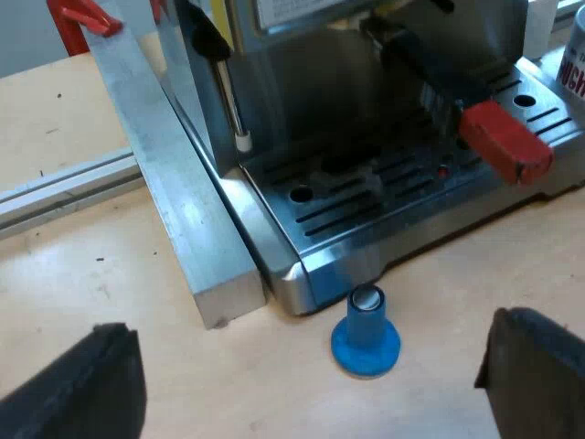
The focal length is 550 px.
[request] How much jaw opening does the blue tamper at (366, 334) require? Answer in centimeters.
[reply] 5 centimeters
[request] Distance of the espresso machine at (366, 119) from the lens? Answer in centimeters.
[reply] 50 centimeters
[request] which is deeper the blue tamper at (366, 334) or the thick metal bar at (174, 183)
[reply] The thick metal bar
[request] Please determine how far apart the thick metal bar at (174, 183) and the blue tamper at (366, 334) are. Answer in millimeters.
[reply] 214 millimeters
